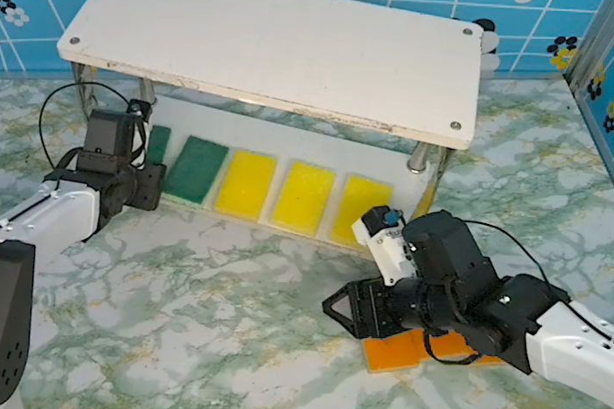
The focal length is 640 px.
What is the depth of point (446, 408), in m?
0.847
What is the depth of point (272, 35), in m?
0.796
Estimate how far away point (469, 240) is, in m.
0.653
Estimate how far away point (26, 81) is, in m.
1.233
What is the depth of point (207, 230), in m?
1.015
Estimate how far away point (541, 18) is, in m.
1.165
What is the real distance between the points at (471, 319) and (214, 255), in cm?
45.0
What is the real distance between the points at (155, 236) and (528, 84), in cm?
76.3
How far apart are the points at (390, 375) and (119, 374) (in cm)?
37.1
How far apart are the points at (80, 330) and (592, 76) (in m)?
1.032
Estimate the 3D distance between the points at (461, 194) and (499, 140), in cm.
15.1
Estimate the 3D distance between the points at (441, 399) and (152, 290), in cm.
42.8
